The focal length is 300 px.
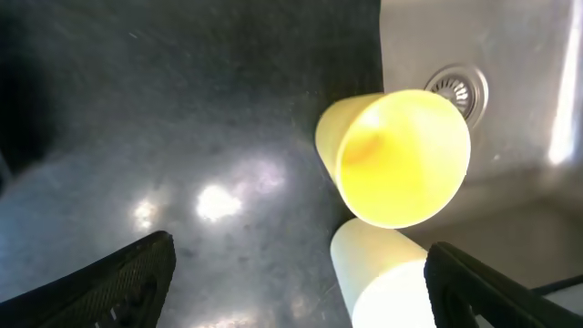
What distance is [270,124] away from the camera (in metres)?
0.227

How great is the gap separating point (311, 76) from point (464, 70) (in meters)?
0.136

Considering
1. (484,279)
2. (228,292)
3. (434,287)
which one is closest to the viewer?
(484,279)

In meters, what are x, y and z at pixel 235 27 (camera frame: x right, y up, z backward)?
(-0.035, 0.095, -0.203)

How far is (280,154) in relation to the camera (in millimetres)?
234

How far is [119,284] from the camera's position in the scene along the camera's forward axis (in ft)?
0.231

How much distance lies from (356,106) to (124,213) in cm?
18.2

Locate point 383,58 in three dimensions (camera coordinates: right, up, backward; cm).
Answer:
(7.6, 8.3, -23.1)

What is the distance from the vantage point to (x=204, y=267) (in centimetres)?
24.3

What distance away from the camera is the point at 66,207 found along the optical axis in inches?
8.18

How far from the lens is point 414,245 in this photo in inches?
8.17

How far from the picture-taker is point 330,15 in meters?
0.215

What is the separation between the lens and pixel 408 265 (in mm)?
183

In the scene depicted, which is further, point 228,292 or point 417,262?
point 228,292

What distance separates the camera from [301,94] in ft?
0.743

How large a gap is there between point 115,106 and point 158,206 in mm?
77

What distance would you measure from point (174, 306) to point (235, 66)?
0.201 meters

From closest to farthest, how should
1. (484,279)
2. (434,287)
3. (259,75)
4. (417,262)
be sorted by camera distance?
(484,279)
(434,287)
(417,262)
(259,75)

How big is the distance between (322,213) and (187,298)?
135 mm

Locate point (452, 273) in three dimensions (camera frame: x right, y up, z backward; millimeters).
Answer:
(45, -30, -80)

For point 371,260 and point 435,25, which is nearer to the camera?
point 371,260

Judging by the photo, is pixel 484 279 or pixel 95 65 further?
pixel 95 65

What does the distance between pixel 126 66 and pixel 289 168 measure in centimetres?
13.6
